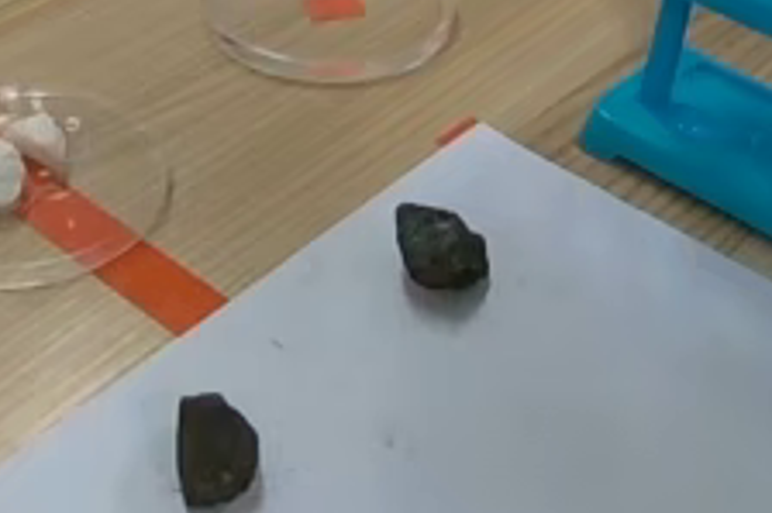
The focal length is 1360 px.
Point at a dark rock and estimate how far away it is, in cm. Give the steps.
Location: (222, 449)
Endpoints: (217, 394), (217, 504)
Apparent span = 504 - 394 = 110 px
Actual span ~ 2.6 cm
Distance = focal length * actual span / apparent span = 1360 * 2.6 / 110 = 32.1 cm
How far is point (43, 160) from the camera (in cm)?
41.1
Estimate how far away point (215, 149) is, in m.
0.426
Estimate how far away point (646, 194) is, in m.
0.414
